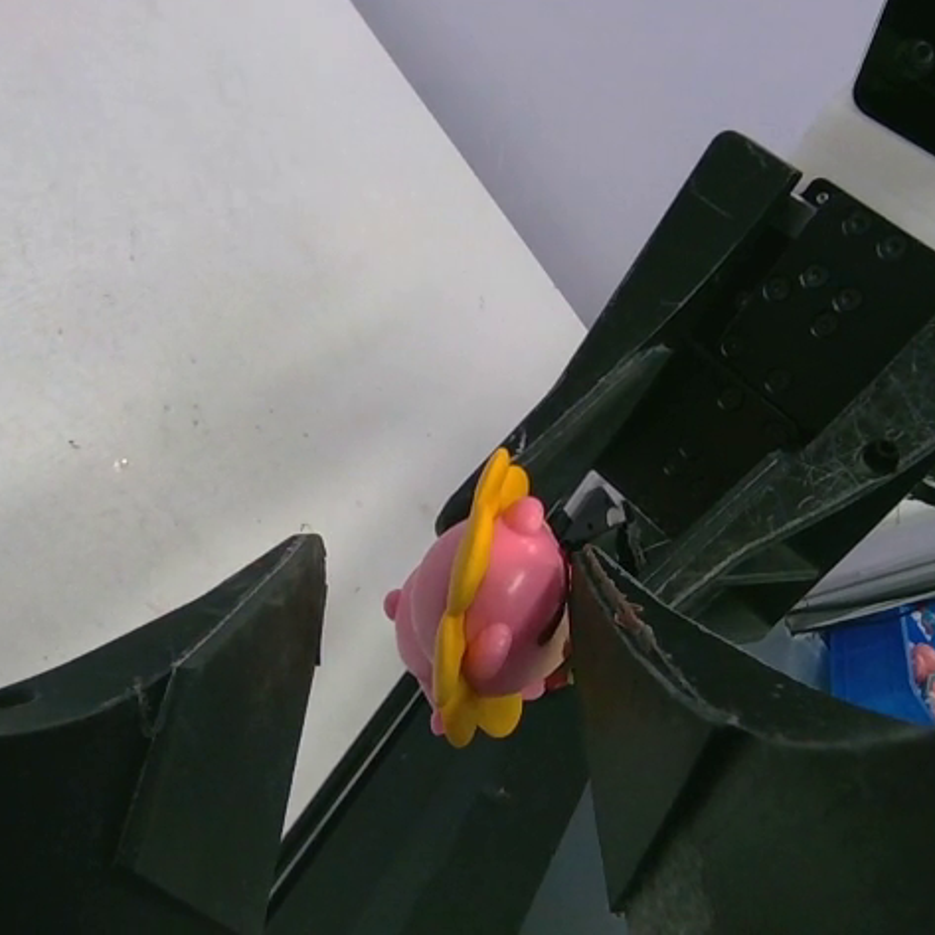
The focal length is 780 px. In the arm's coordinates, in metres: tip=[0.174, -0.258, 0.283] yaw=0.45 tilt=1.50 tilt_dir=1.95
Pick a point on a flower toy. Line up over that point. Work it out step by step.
Flower toy: pixel (477, 613)
Spot straight below the gripper: (444, 558)
Error right in the image ≈ 0.002 m
Error up in the image ≈ -0.013 m
Image right, in the arm's axes = (cos(yaw), sin(yaw)) = (cos(0.45), sin(0.45)) = (0.900, 0.435)
Image up, in the arm's axes = (-sin(yaw), cos(yaw)) = (-0.435, 0.900)
Move = error right · image right + error up · image up = 0.002 · (0.900, 0.435) + (-0.013) · (-0.435, 0.900) = (0.007, -0.011) m
New position = tip + move = (0.174, -0.258) + (0.007, -0.011) = (0.181, -0.269) m
Distance to move = √(0.007² + (-0.011)²) = 0.013 m
Already lined up (within 0.02 m)? 0.013 < 0.02, so yes
